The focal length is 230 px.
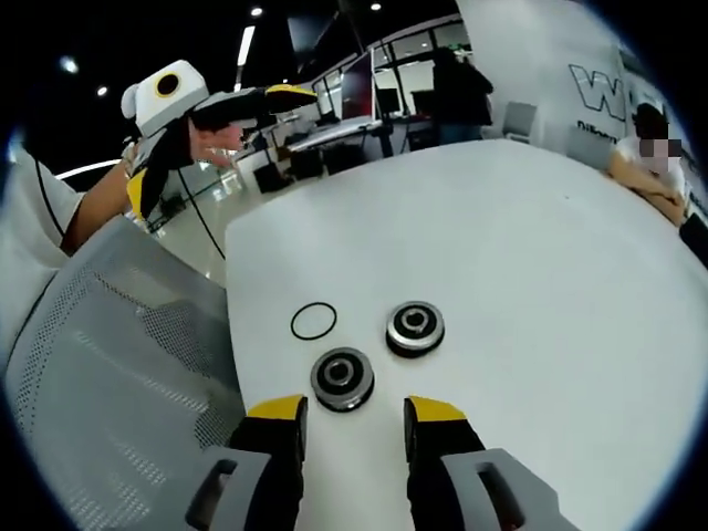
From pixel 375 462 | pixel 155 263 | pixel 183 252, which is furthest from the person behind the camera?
pixel 183 252

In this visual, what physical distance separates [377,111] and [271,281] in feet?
1.828

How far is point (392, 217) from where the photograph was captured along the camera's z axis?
0.323m

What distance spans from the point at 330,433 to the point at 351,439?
0.049 ft

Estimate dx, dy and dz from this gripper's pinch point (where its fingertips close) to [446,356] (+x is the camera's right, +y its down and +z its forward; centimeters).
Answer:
(6.1, -0.8, 2.9)

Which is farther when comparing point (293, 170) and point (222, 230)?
point (293, 170)

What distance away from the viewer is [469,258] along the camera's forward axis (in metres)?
0.228

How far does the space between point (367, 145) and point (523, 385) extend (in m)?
2.137

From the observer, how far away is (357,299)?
0.217m

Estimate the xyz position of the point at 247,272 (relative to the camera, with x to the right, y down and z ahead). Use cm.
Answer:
(-15.0, -1.3, 29.6)

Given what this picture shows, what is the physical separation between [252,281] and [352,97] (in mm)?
714

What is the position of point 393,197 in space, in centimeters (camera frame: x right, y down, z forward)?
(6.2, -14.5, 38.0)

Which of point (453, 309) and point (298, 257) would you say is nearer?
point (453, 309)

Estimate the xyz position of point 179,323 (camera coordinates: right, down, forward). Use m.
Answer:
(-0.184, 0.043, 0.191)

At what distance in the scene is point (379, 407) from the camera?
138mm

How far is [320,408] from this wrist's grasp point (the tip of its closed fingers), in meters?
0.044

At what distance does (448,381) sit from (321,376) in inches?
3.38

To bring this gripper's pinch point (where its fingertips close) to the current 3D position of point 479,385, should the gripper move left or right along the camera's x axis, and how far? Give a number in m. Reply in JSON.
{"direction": "right", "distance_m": 0.079}

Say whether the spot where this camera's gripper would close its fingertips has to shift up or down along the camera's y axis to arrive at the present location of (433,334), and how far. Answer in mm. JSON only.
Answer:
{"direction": "up", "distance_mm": 26}

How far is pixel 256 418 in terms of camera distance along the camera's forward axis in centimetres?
7.7

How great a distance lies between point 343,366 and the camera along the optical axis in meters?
0.147

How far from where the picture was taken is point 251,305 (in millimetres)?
241

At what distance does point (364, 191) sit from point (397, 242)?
0.201m

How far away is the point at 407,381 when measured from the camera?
149 mm

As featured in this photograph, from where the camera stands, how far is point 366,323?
0.635 feet

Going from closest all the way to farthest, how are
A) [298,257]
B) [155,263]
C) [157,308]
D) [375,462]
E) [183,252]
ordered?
[375,462] → [157,308] → [155,263] → [298,257] → [183,252]

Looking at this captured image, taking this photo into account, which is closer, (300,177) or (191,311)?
(191,311)
